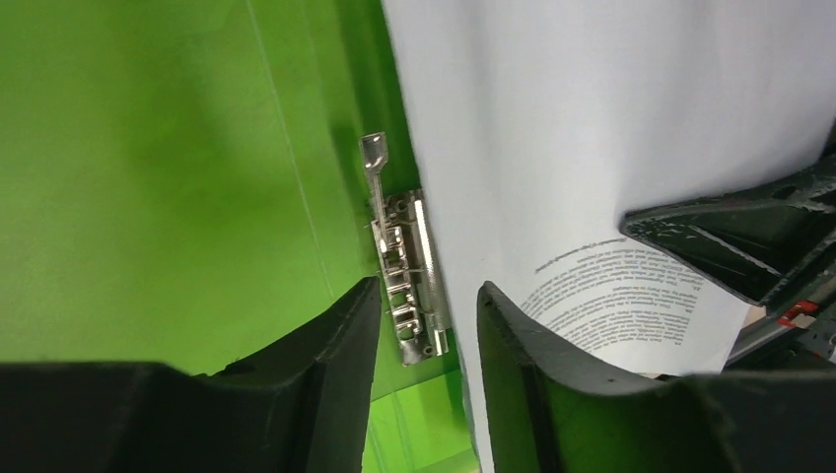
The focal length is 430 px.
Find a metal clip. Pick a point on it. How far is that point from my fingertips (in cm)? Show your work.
Where the fingertips would meet: at (425, 292), depth ≈ 14.9 cm
Metal clip: at (401, 232), depth ≈ 20.7 cm
Forward = object depth − fingertip depth = 20.7 − 14.9 = 5.8 cm
Right of the fingertips ≈ -1.1 cm
Down from the fingertips ≈ -2.1 cm
Total distance = √(forward² + right² + down²) = √(5.8² + (-1.1)² + (-2.1)²) = 6.3 cm
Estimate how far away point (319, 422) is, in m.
0.068
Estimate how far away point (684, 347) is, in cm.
31.8
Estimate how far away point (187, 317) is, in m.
0.184
